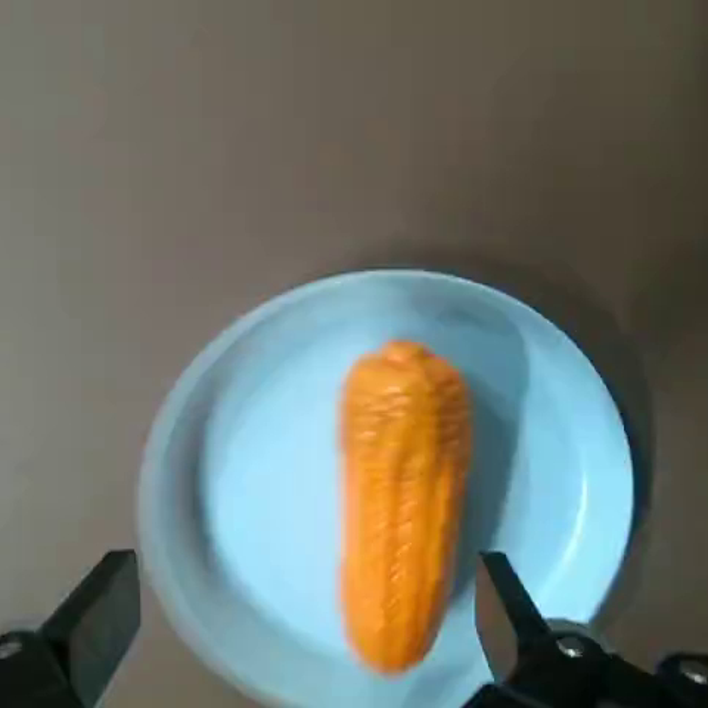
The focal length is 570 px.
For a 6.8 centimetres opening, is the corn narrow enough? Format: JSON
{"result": true}
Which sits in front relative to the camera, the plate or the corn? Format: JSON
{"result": "corn"}
